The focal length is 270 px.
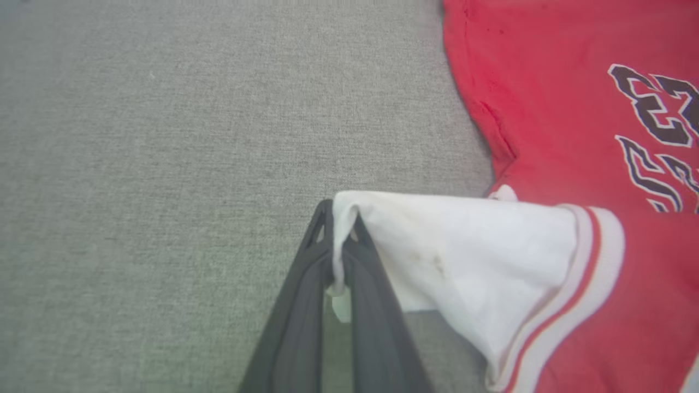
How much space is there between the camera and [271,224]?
0.410ft

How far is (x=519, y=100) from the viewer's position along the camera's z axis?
17.6cm

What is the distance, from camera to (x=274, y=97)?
16.3 cm

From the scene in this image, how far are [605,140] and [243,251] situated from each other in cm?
22.8

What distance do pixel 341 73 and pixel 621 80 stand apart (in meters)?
0.228

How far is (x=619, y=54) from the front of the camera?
0.740 feet

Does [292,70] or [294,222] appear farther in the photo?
[292,70]

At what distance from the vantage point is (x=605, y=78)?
0.667ft

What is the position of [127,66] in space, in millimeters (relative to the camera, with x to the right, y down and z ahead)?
(-145, -79, 170)

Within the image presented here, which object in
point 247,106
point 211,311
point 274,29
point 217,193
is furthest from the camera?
point 274,29

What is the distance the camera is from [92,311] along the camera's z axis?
103mm

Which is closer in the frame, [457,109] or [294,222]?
[294,222]

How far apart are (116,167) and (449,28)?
0.246 m

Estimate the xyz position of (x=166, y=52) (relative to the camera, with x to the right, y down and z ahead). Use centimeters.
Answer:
(-12.4, -9.2, 17.9)

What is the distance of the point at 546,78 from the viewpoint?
0.642 ft

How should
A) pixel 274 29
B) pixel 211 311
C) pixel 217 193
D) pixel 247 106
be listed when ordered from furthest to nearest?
pixel 274 29 → pixel 247 106 → pixel 217 193 → pixel 211 311

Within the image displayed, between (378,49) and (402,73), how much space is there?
0.031m

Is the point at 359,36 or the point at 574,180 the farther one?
the point at 359,36

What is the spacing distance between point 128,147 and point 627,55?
0.396m

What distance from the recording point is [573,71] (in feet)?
0.672

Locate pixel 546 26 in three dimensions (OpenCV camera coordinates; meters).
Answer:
(0.184, -0.149, 0.236)

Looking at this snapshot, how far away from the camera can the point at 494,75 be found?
0.184 metres

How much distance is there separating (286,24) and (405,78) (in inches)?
4.14
